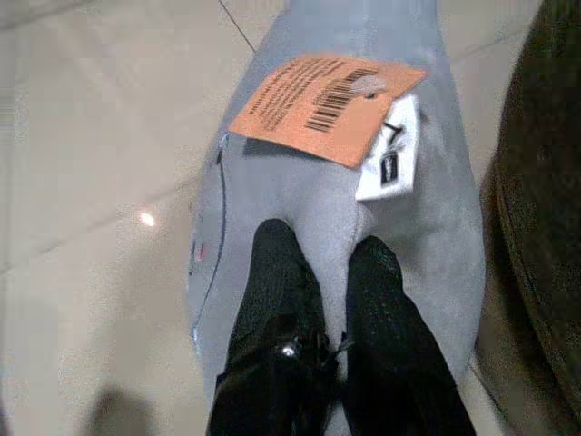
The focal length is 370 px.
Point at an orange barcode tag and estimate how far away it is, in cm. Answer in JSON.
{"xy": [311, 108], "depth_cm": 11.1}
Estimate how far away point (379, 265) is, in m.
0.074
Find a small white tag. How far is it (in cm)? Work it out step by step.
Pixel: (388, 168)
Edge pixels: (372, 146), (417, 151)
Size in pixels = √((417 - 372)² + (151 - 146)²) = 45 px
Actual size ≈ 1.1 cm
Depth = focal length · actual size / size in pixels = 370 · 1.1 / 45 = 9.0 cm
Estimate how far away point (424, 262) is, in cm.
12.2
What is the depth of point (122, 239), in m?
0.593
